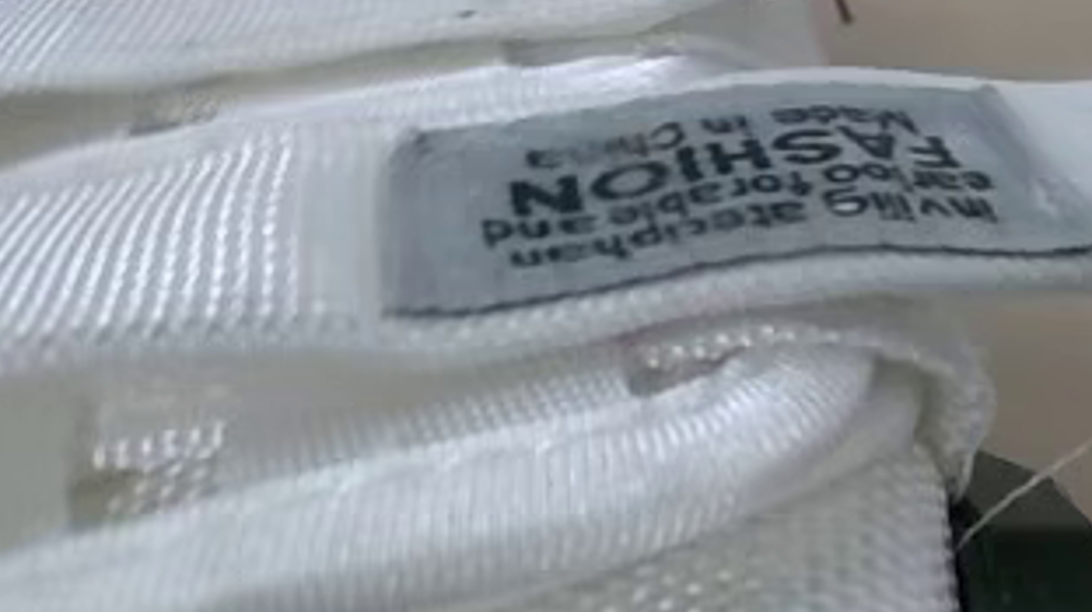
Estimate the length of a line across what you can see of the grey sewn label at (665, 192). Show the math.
Physical size ≈ 3.6 cm
Edges: (382, 221), (1037, 156)
Size in pixels = √((1037 − 382)² + (221 − 156)²) = 658 px
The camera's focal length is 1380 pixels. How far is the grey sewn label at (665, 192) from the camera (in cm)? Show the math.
Distance from the camera = focal length × physical size / size in pixels = 1380 × 3.6 / 658 = 7.6 cm
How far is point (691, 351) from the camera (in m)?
0.07
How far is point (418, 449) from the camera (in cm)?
6.3
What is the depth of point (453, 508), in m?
0.06
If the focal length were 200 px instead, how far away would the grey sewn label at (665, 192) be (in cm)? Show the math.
Distance from the camera = focal length × physical size / size in pixels = 200 × 3.6 / 658 = 1.1 cm
